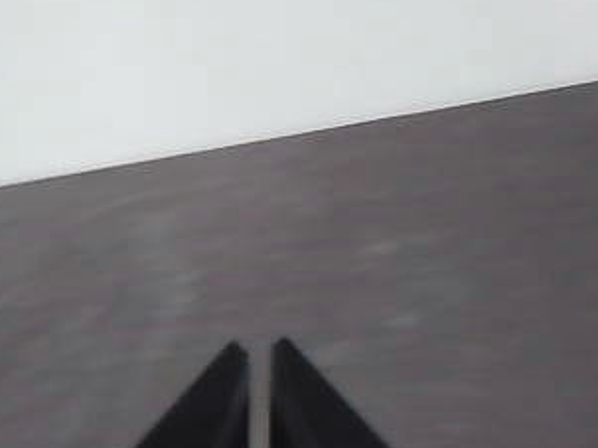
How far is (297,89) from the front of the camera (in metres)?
0.76

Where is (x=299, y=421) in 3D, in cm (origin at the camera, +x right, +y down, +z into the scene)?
(0.0, 2.1, 9.9)

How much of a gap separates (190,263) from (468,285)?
0.661ft

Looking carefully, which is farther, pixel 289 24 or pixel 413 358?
pixel 289 24

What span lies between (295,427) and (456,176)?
0.57 meters

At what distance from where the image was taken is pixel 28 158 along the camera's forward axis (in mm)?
822

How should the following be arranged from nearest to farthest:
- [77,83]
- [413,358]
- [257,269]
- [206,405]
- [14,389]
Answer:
[206,405], [413,358], [14,389], [257,269], [77,83]

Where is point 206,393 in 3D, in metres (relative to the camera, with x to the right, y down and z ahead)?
(-0.011, 0.020, 0.106)

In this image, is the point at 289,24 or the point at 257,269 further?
the point at 289,24

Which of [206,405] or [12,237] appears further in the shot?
[12,237]

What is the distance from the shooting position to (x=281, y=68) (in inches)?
29.48

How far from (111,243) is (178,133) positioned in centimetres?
14.6

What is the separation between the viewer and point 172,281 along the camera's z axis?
0.62 m

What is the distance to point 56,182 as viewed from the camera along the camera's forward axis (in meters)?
0.81

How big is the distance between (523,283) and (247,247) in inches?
7.81

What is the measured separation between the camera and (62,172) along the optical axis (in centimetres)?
82.4

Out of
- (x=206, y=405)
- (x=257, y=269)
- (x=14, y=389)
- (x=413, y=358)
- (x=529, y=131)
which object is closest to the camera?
(x=206, y=405)

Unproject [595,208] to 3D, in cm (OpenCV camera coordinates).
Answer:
(18.7, -1.1, 57.7)

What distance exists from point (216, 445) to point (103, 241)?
61.9cm

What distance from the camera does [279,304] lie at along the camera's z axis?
1.865 feet

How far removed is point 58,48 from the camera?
763mm

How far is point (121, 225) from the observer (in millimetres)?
711

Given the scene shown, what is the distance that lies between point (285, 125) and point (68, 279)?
0.775 feet
